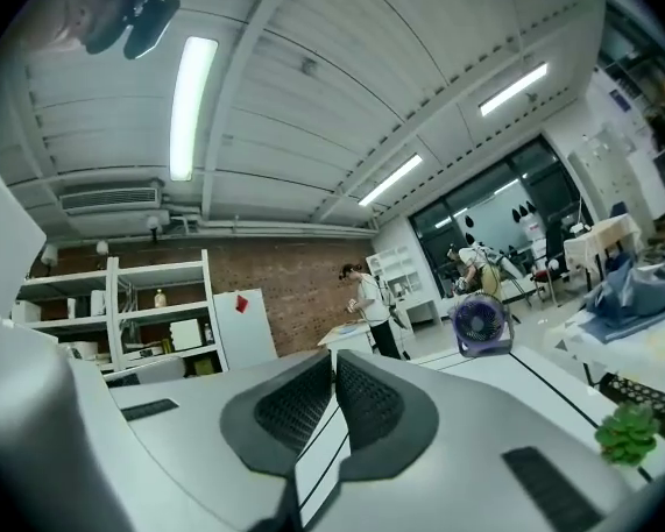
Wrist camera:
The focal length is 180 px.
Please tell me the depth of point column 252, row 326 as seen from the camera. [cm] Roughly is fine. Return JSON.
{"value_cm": 177}

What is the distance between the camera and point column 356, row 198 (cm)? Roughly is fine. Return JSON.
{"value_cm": 333}

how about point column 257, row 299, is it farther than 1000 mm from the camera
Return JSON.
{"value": true}

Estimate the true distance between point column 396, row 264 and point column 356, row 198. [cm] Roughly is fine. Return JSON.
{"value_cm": 167}

